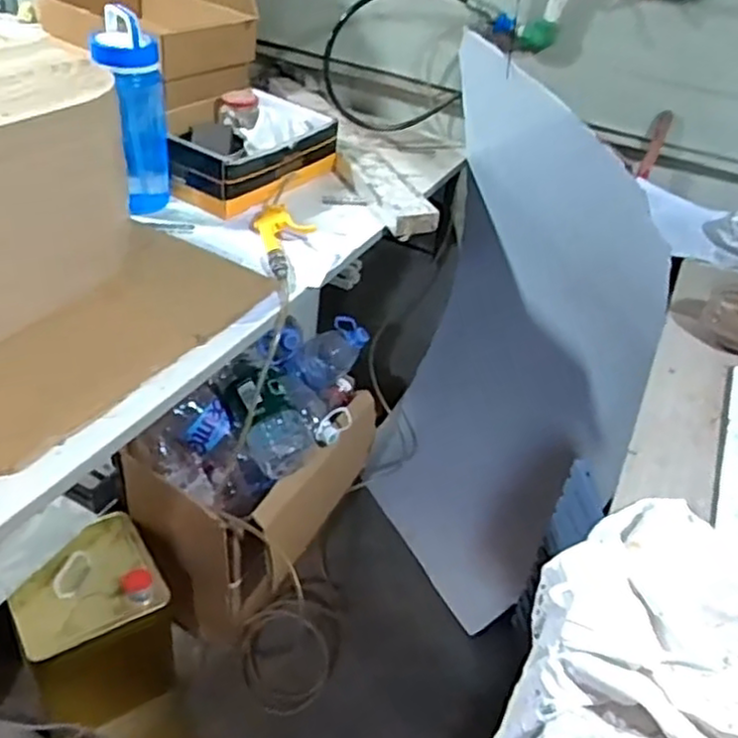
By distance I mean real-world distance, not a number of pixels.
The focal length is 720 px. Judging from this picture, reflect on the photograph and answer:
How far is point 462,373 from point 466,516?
0.37 m

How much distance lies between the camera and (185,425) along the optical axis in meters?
1.32

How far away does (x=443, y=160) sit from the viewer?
5.272ft

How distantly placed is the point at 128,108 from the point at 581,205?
749 mm

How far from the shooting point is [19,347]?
86.3cm

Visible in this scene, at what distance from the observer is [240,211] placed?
1220 mm

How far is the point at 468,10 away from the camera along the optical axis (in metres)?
1.46

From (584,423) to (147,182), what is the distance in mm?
995

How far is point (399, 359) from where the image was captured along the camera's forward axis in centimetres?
192.5

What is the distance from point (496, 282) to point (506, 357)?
18.1cm

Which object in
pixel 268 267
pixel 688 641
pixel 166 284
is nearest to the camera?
pixel 688 641

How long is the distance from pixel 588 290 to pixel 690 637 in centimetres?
80.5

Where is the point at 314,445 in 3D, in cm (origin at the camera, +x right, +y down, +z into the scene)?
(-9.8, 14.0, 130.3)

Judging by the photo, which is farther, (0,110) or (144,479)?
(144,479)

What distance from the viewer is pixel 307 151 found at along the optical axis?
134.5 cm

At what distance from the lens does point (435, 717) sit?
59.59 inches

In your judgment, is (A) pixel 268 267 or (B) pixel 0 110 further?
(A) pixel 268 267

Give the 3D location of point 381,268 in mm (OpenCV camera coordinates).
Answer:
(30, -246, 1756)

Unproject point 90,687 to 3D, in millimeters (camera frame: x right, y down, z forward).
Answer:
(-515, 591, 1329)

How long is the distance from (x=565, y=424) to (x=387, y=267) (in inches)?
22.15

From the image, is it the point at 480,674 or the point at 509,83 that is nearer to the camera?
the point at 509,83

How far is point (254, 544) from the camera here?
1.28m

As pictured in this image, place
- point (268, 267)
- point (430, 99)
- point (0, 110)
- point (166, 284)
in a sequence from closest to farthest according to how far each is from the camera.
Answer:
point (0, 110)
point (166, 284)
point (268, 267)
point (430, 99)
